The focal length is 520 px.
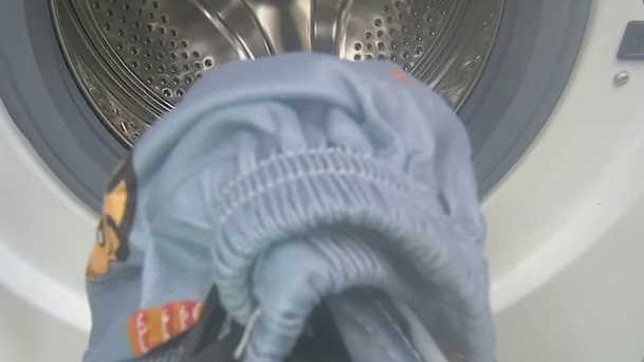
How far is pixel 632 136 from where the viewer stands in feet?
1.079

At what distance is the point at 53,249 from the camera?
0.331 meters

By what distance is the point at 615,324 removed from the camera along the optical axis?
0.402 meters

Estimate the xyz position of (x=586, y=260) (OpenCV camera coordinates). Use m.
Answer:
(0.176, 0.054, 0.361)

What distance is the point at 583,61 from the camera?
1.000 feet

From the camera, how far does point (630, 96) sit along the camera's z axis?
0.318 m

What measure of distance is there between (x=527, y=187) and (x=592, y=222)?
0.048 m

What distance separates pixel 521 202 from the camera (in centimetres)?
35.3

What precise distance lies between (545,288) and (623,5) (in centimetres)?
18.8

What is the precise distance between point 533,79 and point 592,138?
6.1 cm

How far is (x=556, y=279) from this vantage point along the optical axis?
0.368 metres

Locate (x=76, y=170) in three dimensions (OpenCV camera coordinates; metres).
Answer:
(-0.149, -0.006, 0.303)

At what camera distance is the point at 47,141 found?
0.290 meters

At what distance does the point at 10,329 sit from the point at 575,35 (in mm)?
400

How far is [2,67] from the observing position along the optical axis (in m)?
0.264

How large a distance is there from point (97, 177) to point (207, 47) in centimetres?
34.1

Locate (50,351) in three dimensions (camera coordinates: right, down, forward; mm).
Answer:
(-195, 123, 356)

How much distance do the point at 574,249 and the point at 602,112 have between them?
3.64 inches
